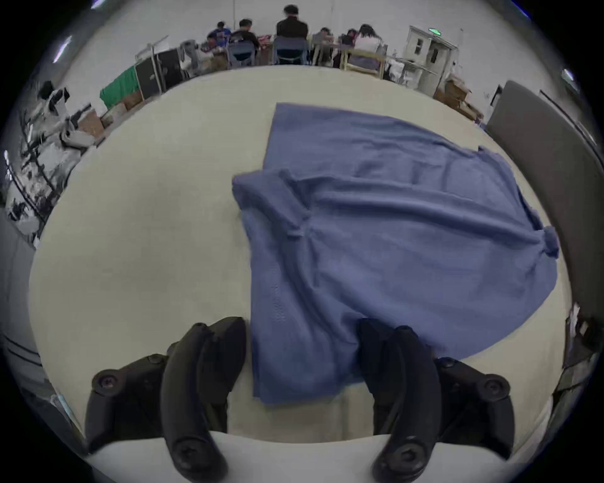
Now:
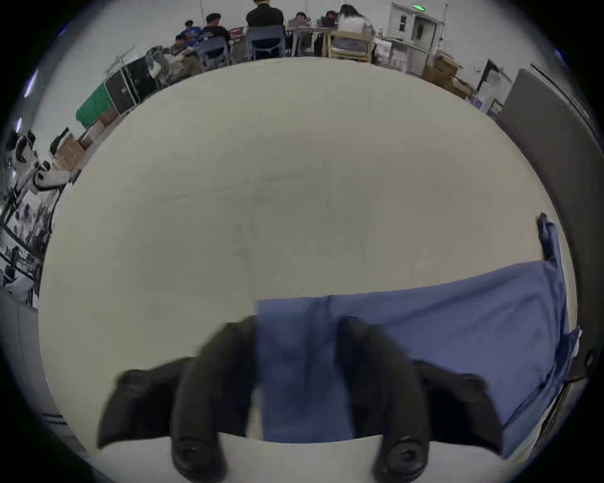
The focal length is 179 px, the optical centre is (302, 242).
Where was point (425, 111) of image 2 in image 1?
[396, 99]
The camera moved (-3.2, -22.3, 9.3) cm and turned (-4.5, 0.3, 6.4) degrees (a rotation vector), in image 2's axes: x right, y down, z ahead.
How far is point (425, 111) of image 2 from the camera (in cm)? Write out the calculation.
In image 1: (396, 99)
Lens distortion: too large to triangulate
Depth ≈ 26.9 cm
